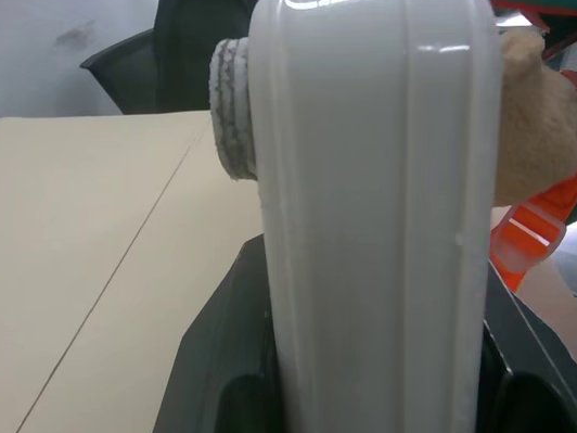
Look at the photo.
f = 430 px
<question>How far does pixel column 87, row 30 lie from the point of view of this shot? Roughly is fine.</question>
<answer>Approximately 0.95 m</answer>
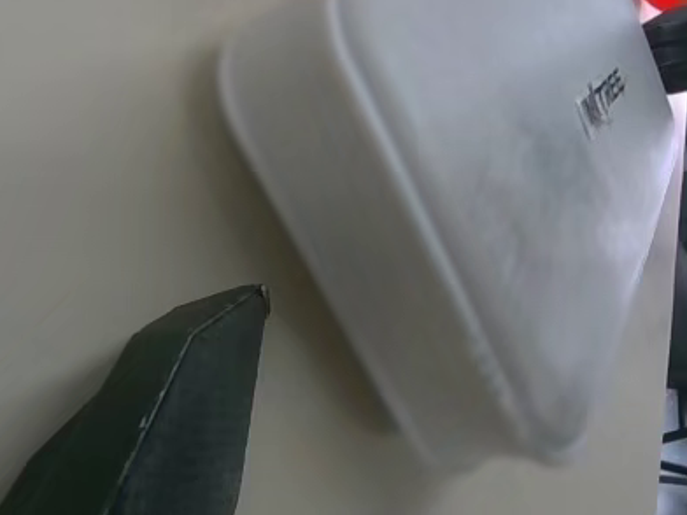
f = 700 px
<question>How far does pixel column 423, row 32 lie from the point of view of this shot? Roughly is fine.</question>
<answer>Approximately 0.10 m</answer>
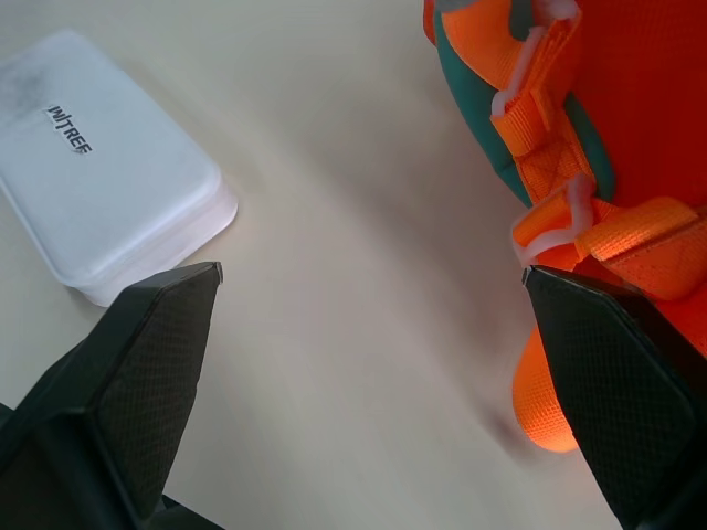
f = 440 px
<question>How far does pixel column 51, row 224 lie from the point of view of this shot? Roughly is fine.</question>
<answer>Approximately 0.18 m</answer>
